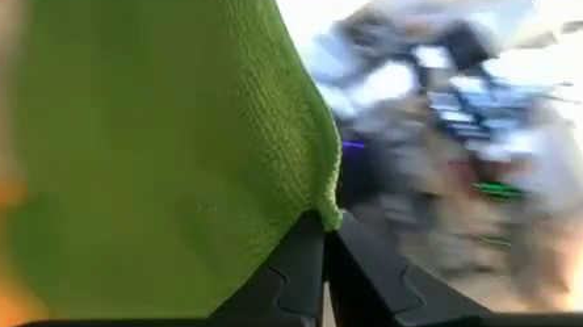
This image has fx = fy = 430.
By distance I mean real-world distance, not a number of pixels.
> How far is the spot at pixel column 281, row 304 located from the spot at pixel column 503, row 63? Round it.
Somewhere around 151 inches.
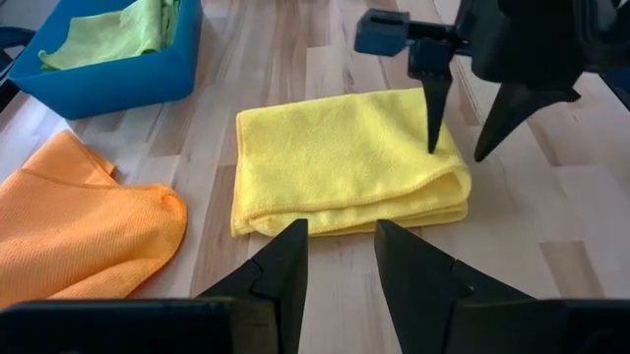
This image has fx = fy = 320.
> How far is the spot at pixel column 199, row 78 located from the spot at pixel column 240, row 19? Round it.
Somewhere around 6 inches.
